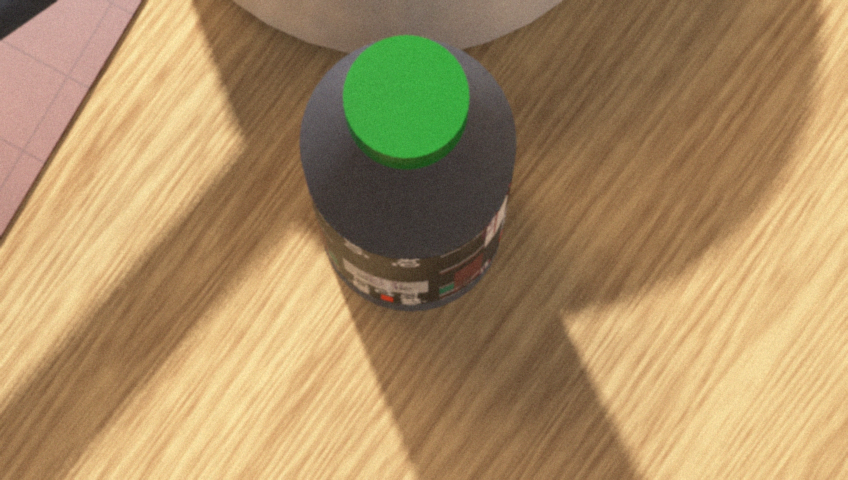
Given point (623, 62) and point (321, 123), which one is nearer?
point (321, 123)

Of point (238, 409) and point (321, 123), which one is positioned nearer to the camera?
point (321, 123)

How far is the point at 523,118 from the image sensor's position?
66.8 cm

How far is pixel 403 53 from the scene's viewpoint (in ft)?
1.669

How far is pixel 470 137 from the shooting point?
52.9cm

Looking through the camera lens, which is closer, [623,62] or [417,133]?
[417,133]

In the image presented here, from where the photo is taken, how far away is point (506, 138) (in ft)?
1.799

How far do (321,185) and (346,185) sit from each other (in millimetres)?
11

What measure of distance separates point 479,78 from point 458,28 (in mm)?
98

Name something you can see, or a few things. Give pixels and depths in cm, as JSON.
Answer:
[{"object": "bottle", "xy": [409, 170], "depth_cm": 52.3}]

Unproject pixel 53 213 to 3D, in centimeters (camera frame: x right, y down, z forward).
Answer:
(-11.5, -0.8, 66.3)

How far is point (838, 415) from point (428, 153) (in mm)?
207

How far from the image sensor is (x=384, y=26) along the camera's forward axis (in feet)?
2.074

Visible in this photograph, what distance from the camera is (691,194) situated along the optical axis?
664 mm

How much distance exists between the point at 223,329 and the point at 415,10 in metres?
0.118

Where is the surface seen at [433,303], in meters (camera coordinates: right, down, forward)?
(0.003, 0.019, 0.647)

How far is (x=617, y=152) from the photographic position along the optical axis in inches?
26.23

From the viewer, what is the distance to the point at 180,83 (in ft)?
2.200
